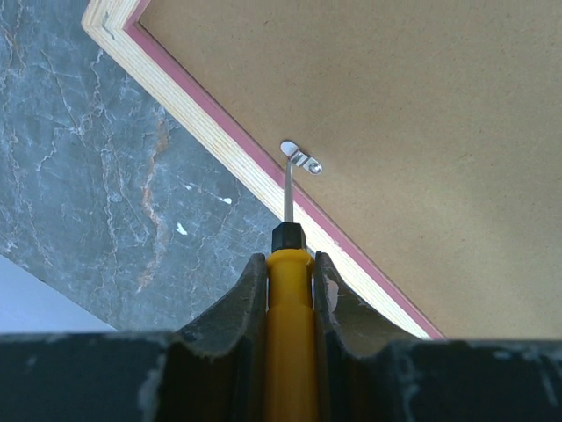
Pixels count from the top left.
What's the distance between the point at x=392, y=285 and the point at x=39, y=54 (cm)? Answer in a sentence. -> The vector from the point at x=392, y=285 to the point at x=39, y=54 has a length of 23 centimetres.
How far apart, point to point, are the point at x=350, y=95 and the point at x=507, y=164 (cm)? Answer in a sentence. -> Taking depth into account, the point at x=350, y=95 and the point at x=507, y=164 are 7 centimetres apart.
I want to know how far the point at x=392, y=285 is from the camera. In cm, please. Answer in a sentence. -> The point at x=392, y=285 lies at roughly 23 centimetres from the camera.
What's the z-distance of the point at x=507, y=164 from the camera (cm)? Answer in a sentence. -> The distance between the camera and the point at x=507, y=164 comes out to 16 centimetres.
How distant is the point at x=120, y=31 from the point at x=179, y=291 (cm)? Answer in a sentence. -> The segment joining the point at x=179, y=291 and the point at x=120, y=31 has a length of 19 centimetres.
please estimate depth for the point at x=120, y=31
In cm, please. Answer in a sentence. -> In this image, the depth of the point at x=120, y=31 is roughly 17 centimetres.
